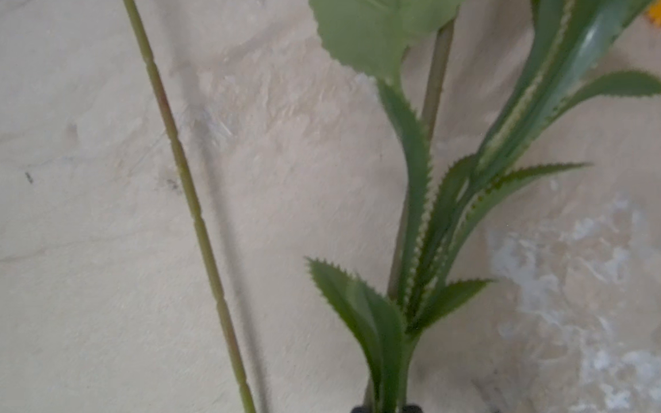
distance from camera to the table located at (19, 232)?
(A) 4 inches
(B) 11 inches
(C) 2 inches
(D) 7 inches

(D)

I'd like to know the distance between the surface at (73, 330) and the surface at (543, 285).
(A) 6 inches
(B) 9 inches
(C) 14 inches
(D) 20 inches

(A)

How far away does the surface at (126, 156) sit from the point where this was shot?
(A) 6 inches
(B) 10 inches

(A)

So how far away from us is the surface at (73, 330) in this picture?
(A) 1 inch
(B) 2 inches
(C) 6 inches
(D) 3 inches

(C)

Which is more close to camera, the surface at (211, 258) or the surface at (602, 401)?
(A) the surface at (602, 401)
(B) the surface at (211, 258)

(A)

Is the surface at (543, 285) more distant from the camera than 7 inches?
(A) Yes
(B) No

(B)

